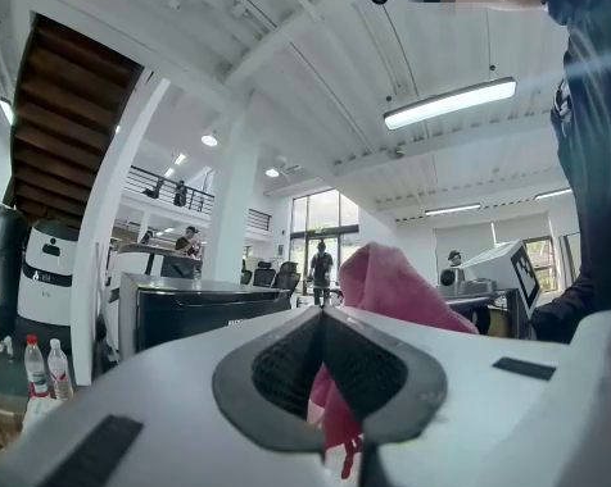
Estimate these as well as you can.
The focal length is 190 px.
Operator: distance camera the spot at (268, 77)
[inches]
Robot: approximately 54.2 in
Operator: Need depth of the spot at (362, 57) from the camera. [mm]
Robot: approximately 1085 mm
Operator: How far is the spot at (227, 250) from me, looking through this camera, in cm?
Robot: approximately 139.6 cm
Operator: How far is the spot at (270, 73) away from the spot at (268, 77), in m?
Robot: approximately 0.048 m
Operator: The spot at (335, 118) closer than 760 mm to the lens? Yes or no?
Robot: no
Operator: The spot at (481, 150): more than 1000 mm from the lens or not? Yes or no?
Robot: yes
